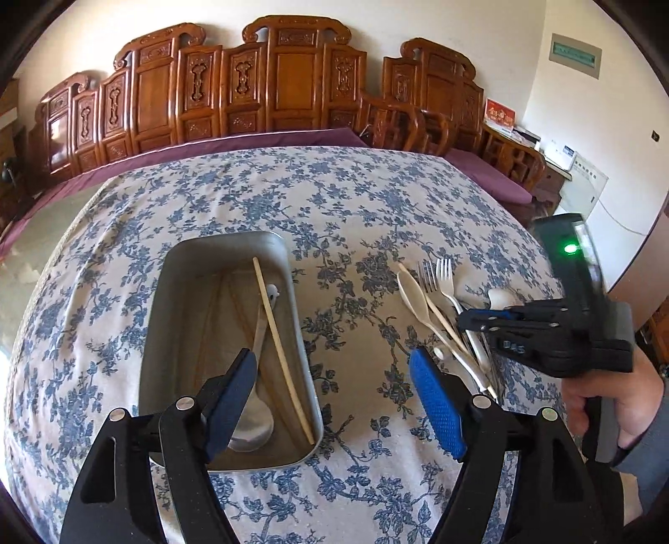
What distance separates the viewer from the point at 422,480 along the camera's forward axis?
0.154 m

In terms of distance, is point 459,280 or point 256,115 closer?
point 459,280

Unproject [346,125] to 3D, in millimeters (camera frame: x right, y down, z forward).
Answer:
(64, -805, 1125)

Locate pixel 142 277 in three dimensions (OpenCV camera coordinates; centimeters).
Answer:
(-24.0, -0.9, 25.7)

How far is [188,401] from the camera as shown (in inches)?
2.86

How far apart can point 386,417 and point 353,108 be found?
1.329 metres

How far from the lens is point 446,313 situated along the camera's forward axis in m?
0.272

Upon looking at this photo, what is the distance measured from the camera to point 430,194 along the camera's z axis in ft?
1.577

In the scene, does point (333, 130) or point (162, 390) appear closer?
point (162, 390)

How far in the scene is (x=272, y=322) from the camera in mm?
236

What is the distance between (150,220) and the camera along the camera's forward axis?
334 millimetres

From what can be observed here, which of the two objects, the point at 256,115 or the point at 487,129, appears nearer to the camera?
the point at 256,115

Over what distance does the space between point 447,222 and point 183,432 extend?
458 millimetres

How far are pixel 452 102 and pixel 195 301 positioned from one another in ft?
5.375

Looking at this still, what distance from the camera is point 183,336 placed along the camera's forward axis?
0.216m

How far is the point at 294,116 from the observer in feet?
3.408

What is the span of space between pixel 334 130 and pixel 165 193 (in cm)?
94.2
